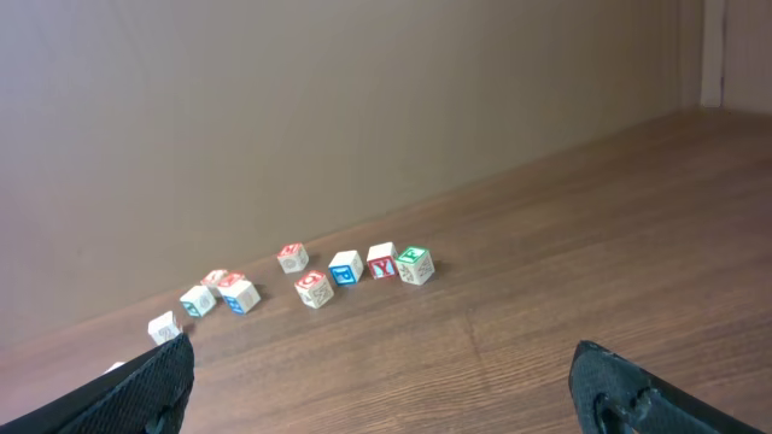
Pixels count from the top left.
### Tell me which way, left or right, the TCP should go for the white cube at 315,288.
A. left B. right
A. left

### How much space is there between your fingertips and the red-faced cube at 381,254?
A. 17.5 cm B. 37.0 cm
B. 37.0 cm

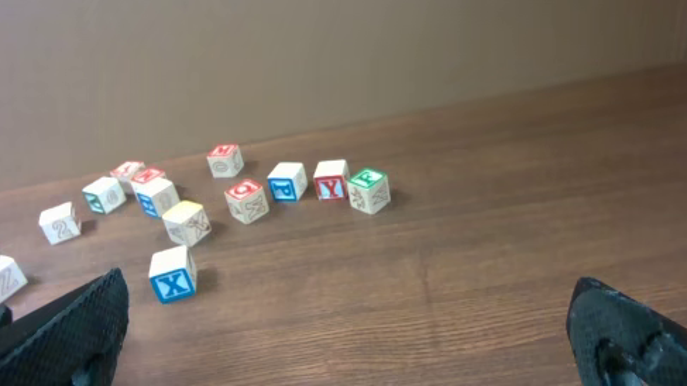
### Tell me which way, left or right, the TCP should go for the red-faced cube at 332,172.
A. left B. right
A. left

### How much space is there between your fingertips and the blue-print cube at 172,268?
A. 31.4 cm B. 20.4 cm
A. 31.4 cm

